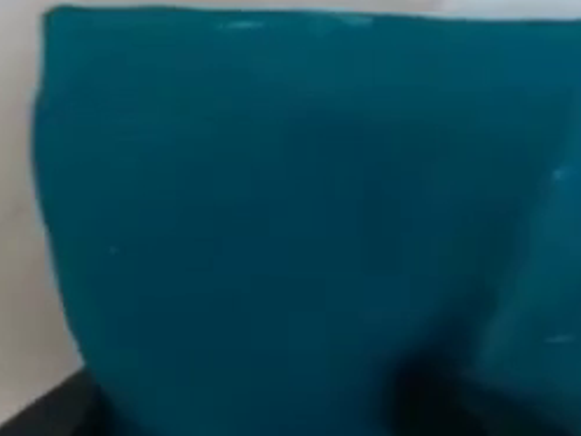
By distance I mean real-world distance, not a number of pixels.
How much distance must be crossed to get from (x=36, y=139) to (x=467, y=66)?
47mm

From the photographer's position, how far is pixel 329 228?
8.7 centimetres

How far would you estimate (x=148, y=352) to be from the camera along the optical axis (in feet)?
0.287

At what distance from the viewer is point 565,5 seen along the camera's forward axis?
3.55 inches

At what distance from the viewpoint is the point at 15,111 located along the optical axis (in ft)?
0.268

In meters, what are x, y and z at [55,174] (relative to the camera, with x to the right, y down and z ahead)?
(-0.026, -0.005, 0.081)

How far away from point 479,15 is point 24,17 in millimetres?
49

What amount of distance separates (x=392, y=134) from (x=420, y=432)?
1.51 inches

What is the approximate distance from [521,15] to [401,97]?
0.054 feet

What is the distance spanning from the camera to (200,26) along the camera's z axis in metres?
0.080

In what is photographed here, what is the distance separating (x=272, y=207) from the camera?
86 millimetres

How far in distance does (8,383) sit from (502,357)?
2.40 inches

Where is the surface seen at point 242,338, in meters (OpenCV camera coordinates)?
(-0.006, 0.014, 0.089)

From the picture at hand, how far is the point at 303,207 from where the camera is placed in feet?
0.283

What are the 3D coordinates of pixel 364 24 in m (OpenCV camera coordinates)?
(0.007, -0.020, 0.083)

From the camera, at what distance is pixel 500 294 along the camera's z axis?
9.3cm

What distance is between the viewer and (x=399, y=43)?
8.4 centimetres
